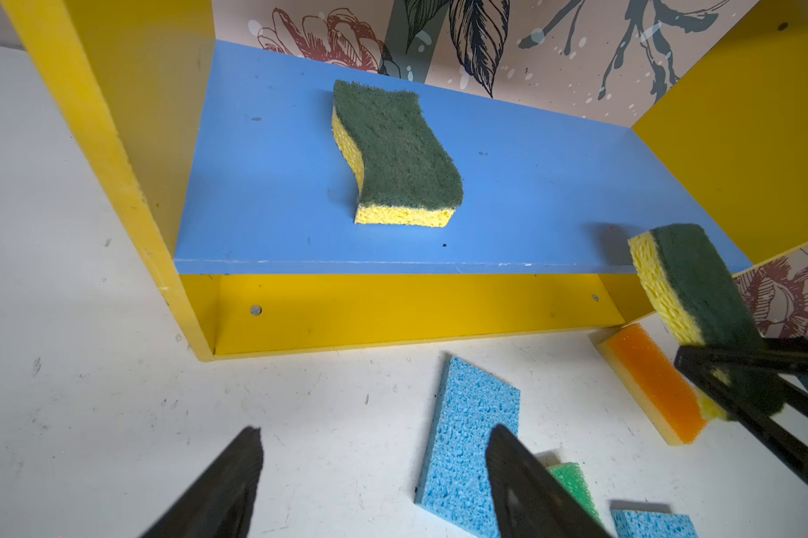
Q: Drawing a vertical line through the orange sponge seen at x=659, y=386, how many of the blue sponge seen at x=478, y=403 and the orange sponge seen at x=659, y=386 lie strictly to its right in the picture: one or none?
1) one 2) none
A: 2) none
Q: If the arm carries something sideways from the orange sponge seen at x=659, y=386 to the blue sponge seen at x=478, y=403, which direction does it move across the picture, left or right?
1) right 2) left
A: 2) left
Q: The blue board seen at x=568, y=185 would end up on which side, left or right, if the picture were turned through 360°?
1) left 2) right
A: 2) right
